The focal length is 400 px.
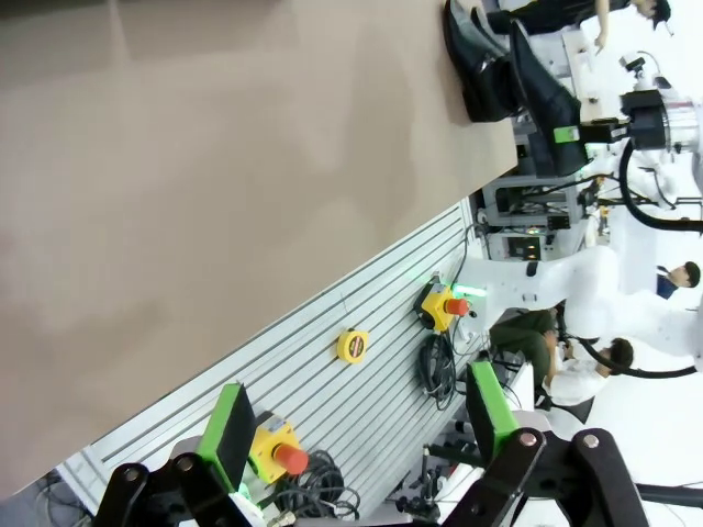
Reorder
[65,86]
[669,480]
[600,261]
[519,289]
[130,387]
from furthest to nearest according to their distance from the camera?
[669,480], [519,289], [600,261], [130,387], [65,86]

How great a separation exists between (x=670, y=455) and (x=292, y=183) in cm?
329.8

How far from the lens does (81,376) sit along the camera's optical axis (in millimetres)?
270

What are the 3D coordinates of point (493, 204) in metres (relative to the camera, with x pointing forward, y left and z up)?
(2.693, -0.990, 0.461)

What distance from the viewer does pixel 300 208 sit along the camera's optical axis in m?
0.443

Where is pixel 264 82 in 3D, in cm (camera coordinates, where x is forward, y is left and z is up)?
(39.4, 9.8, 20.3)

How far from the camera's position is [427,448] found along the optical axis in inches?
28.00

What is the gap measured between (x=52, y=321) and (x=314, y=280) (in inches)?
11.40

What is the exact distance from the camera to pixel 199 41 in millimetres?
330

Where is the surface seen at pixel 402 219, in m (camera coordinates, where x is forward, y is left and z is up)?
(0.589, -0.072, 0.076)

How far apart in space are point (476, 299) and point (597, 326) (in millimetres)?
302

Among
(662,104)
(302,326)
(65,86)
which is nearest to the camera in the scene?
(65,86)

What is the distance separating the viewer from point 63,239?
258 mm

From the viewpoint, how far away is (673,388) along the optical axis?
2507 millimetres

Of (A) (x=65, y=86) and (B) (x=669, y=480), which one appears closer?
(A) (x=65, y=86)

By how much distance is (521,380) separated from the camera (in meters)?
1.245

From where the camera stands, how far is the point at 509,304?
0.912 m

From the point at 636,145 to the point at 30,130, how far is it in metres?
0.707

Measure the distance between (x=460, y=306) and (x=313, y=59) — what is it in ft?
1.888

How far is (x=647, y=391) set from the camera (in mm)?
2639

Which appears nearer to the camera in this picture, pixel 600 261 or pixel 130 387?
pixel 130 387

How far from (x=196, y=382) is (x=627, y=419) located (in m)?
3.347

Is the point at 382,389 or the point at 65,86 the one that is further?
the point at 382,389
